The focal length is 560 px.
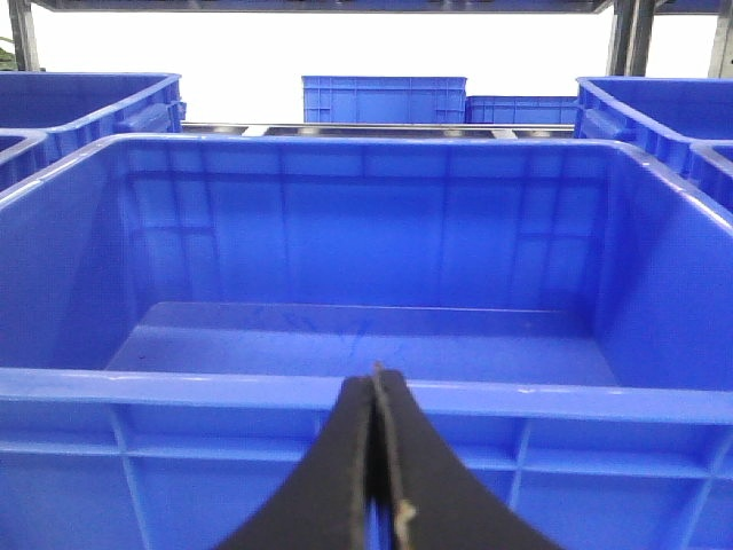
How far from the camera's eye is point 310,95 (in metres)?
1.499

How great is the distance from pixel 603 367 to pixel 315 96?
1211mm

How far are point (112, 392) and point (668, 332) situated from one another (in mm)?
330

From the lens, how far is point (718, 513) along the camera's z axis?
0.207 meters

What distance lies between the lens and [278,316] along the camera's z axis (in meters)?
0.519

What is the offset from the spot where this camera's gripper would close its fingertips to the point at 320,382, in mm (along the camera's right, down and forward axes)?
(-17, 8, 73)

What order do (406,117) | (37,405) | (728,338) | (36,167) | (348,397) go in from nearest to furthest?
1. (348,397)
2. (37,405)
3. (728,338)
4. (36,167)
5. (406,117)

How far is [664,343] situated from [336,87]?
4.150ft

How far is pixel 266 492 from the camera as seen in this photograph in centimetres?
21.1

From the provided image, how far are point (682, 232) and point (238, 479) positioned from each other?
299 mm

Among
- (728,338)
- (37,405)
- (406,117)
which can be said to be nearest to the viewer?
(37,405)

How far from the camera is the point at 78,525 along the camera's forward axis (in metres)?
0.224

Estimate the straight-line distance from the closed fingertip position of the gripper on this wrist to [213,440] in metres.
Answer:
0.105

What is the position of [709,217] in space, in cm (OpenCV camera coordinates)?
(19.7, -2.5, 32.4)

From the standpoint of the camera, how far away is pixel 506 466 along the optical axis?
0.195m

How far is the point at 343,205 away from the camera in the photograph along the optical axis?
0.486 metres

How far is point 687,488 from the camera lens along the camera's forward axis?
201 millimetres

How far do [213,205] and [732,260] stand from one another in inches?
14.95

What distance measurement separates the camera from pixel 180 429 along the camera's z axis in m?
0.198

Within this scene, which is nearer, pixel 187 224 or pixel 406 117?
pixel 187 224

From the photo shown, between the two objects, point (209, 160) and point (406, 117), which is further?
point (406, 117)

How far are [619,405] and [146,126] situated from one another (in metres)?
0.599

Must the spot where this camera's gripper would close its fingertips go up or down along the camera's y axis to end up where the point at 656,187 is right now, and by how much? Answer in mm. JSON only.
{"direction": "up", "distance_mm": 83}

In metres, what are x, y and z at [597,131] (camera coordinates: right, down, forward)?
(0.268, -0.150, 0.650)

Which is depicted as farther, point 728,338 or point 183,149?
point 183,149

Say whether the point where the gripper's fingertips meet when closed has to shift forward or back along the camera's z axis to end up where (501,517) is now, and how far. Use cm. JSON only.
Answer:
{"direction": "back", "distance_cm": 5.0}

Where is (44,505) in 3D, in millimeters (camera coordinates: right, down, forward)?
(-123, 94, 219)
